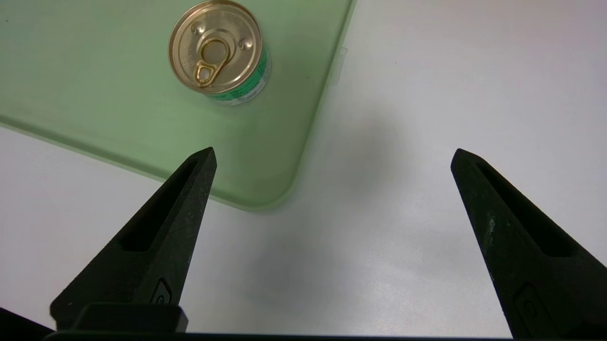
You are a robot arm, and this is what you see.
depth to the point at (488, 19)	9 in.
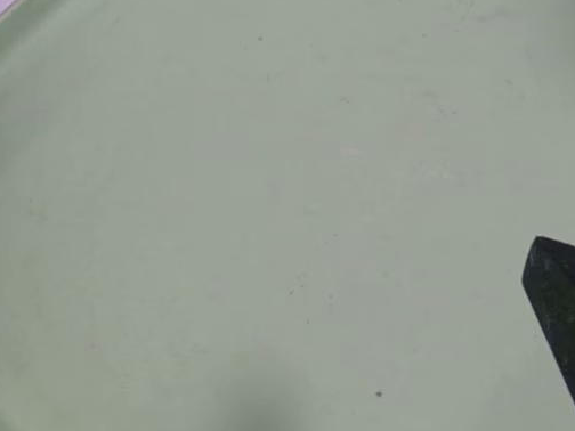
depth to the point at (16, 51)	10 in.
